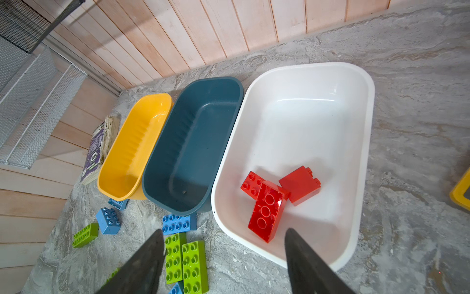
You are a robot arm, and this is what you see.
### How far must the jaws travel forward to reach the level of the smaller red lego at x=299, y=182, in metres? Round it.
About 0.11 metres

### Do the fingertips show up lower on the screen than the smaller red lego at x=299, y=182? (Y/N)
Y

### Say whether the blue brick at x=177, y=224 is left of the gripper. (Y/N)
Y

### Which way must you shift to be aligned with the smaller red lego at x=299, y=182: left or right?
Right

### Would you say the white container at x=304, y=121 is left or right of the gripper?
Right

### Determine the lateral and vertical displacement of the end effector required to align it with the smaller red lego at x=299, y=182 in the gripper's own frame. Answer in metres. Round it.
0.10 metres right; 0.05 metres down

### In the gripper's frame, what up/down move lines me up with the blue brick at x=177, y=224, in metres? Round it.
0.16 metres down

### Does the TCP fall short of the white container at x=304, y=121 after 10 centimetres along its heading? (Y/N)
Y

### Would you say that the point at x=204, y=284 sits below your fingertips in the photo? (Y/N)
Y

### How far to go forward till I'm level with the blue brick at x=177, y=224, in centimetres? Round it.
About 14 centimetres

